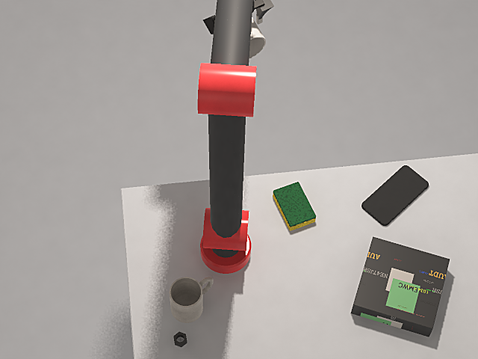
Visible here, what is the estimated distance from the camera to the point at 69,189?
10.389 feet

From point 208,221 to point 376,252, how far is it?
14.56 inches

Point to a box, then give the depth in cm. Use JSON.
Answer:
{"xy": [400, 286], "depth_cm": 216.6}

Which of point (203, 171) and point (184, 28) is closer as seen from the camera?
point (203, 171)

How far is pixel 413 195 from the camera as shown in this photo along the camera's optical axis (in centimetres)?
232.1

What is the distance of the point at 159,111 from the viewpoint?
3.32 m

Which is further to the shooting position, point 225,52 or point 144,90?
point 144,90

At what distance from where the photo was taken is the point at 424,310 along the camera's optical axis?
7.018 feet

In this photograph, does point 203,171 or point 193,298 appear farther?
point 203,171

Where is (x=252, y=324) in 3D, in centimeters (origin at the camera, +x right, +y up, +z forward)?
(2.7, -30.3, 216.7)

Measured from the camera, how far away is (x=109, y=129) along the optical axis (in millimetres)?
3280

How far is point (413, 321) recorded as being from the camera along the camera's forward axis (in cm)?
212.7

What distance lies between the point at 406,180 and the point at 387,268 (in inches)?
9.87

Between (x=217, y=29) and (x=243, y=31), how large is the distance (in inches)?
1.79

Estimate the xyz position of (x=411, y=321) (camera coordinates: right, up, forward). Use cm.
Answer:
(35.5, -29.2, 212.6)

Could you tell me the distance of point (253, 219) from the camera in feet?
7.52

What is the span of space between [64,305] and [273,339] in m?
1.00

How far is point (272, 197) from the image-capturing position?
7.610ft

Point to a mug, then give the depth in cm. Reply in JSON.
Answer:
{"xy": [188, 298], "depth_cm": 219.0}
